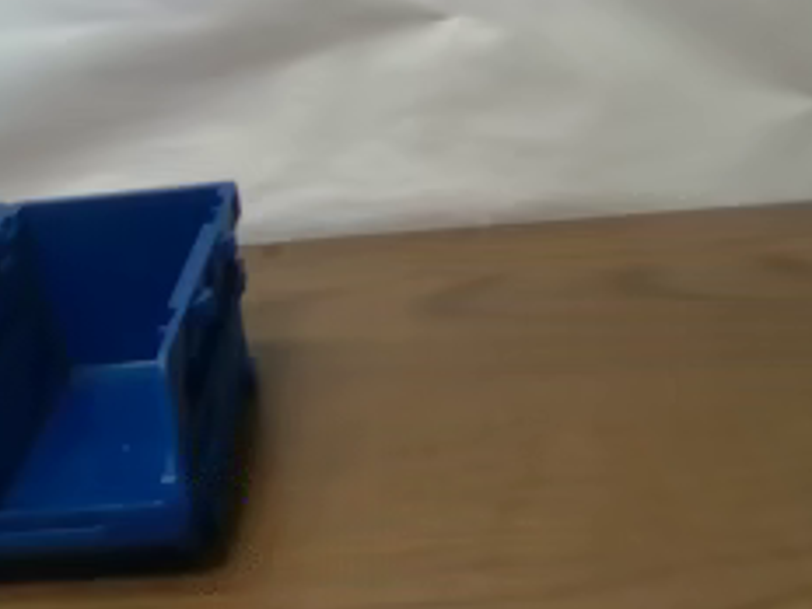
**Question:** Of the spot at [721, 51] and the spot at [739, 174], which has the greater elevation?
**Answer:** The spot at [721, 51]

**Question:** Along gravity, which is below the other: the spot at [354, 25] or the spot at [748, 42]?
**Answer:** The spot at [748, 42]

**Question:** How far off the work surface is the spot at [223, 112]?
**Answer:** ~7.7 cm

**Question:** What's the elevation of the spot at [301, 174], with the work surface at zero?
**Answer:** ~4.0 cm

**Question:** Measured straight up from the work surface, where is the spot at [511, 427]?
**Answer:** ~0.0 cm

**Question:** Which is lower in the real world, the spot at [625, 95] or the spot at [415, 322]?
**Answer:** The spot at [415, 322]

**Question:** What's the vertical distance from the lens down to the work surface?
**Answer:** ~24.9 cm

